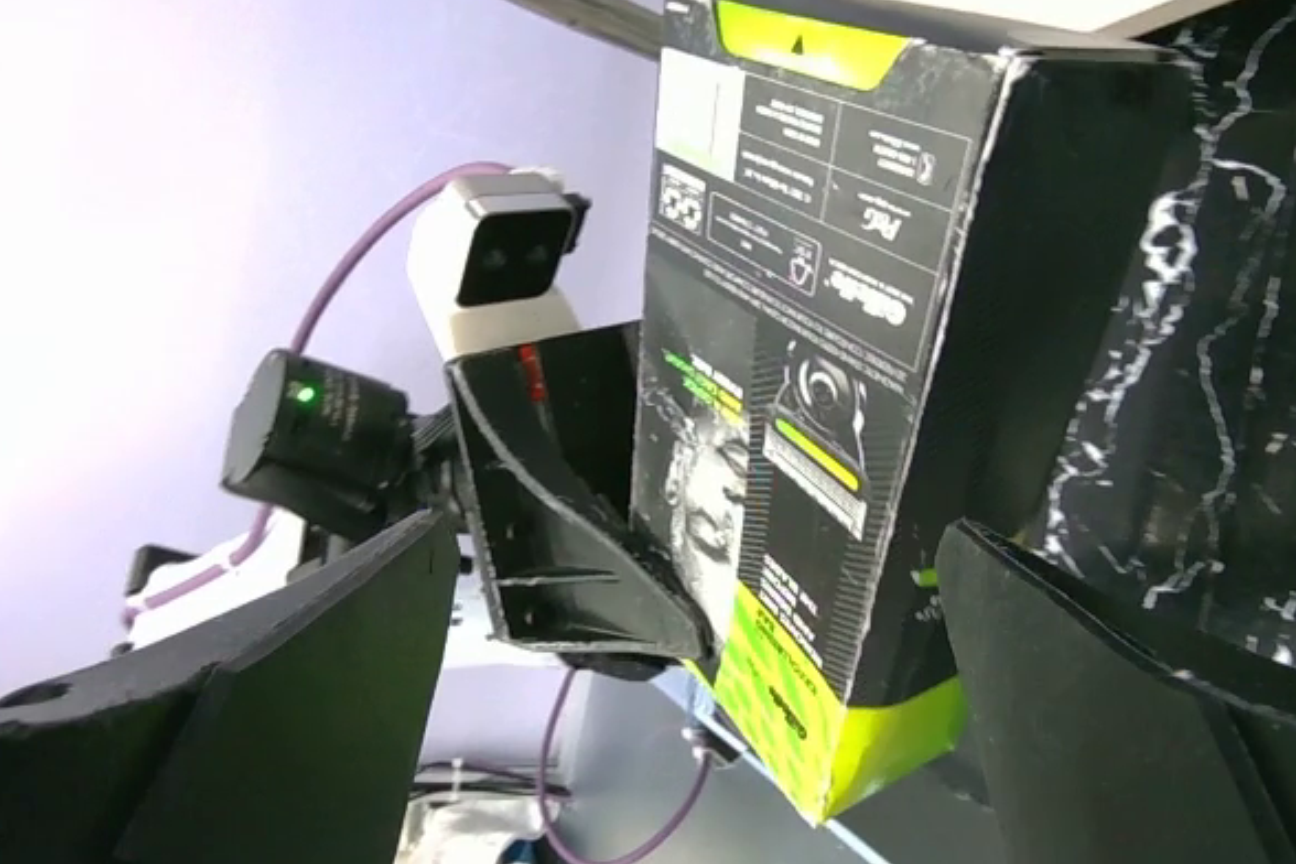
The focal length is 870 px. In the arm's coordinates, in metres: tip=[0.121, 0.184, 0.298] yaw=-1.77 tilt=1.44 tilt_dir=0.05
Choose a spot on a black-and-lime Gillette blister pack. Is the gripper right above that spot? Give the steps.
Black-and-lime Gillette blister pack: pixel (902, 192)
Going straight down, the gripper lands at: (889, 573)
Error right in the image ≈ 0.045 m
Error up in the image ≈ 0.050 m
Image right, in the arm's axes = (cos(yaw), sin(yaw)) = (cos(-1.77), sin(-1.77)) = (-0.198, -0.980)
Image up, in the arm's axes = (-sin(yaw), cos(yaw)) = (0.980, -0.198)
Move = error right × image right + error up × image up = 0.045 × (-0.198, -0.980) + 0.050 × (0.980, -0.198) = (0.040, -0.054) m
Goal = tip + move = (0.121, 0.184) + (0.040, -0.054) = (0.161, 0.130) m
Length of the move = √(0.040² + (-0.054)²) = 0.067 m
Lined up (within 0.02 m)? 0.067 ≥ 0.02, so no
